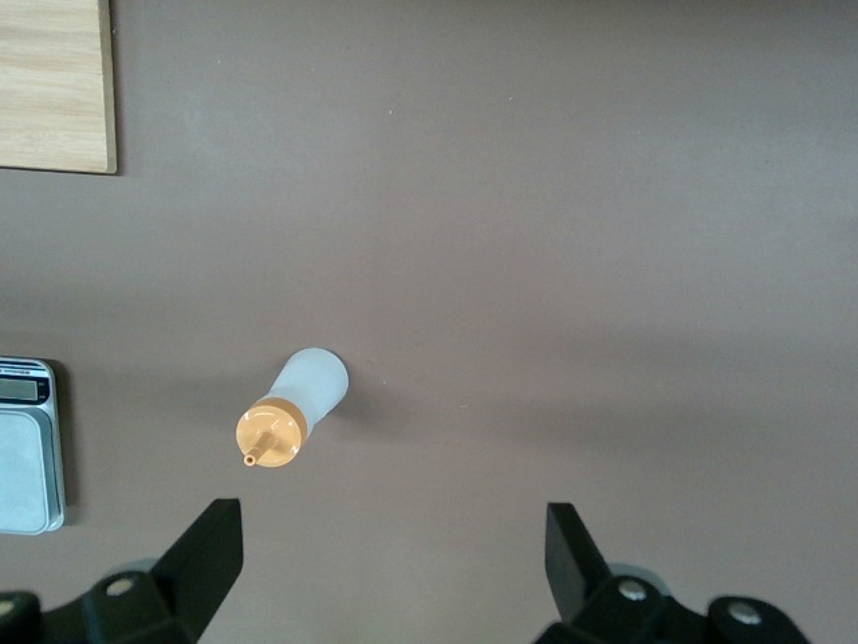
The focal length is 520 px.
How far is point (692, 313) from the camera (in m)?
0.538
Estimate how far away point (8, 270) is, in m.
0.554
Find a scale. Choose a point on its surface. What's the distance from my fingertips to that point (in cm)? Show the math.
Where the fingertips would meet: at (398, 513), depth ≈ 16.4 cm
Scale: at (31, 459), depth ≈ 55.8 cm
Forward = object depth - fingertip depth = 55.8 - 16.4 = 39.4 cm
Right of the fingertips ≈ -42.4 cm
Down from the fingertips ≈ 8.7 cm
Total distance = √(forward² + right² + down²) = √(39.4² + (-42.4)² + 8.7²) = 58.5 cm
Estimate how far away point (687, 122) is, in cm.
50.3
